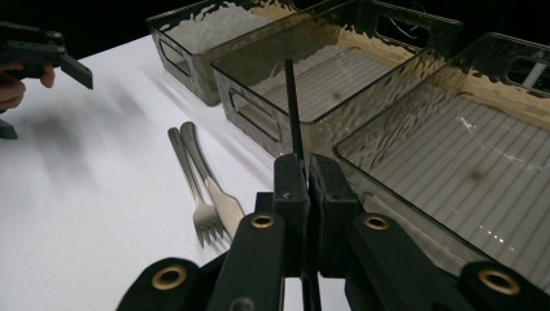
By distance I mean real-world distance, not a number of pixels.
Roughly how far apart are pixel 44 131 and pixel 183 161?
225 mm

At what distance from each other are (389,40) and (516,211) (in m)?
0.27

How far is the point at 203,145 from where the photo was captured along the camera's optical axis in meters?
0.33

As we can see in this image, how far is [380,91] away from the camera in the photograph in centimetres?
27.3

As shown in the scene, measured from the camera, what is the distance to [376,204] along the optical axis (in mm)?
196

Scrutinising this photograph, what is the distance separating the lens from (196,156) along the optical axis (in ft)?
1.03

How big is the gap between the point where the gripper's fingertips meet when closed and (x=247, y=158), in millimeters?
201

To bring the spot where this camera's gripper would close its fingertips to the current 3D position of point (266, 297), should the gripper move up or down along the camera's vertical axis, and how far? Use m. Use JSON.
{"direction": "down", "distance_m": 0.017}

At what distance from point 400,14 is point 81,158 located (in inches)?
17.63

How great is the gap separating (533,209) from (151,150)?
0.38 meters

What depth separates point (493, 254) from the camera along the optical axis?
218mm

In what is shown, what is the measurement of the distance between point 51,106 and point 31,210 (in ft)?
0.67

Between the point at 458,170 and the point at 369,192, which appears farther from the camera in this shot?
the point at 458,170

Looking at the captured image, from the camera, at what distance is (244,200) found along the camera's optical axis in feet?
0.89

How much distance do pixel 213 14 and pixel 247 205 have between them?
357 mm

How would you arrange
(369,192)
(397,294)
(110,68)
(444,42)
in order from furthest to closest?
1. (110,68)
2. (444,42)
3. (369,192)
4. (397,294)

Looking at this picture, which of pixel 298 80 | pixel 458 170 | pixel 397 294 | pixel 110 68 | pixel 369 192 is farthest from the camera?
pixel 110 68

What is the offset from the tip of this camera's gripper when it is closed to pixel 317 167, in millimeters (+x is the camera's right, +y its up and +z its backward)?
(5, 3, 21)

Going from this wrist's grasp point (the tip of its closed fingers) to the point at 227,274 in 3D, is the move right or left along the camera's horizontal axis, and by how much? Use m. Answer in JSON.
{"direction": "left", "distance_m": 0.018}

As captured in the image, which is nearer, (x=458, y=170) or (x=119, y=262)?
(x=119, y=262)

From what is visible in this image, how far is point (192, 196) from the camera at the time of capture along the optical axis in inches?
11.09

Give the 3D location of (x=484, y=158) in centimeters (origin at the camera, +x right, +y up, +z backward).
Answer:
(21.2, -0.3, -28.3)

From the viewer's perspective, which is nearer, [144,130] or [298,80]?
[144,130]

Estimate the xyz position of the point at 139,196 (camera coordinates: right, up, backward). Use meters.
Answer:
(-0.139, -0.042, -0.288)

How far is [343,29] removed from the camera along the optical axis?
0.42 meters

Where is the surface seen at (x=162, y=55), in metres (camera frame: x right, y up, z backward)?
(-0.166, 0.149, -0.416)

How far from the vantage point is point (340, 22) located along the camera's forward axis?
412mm
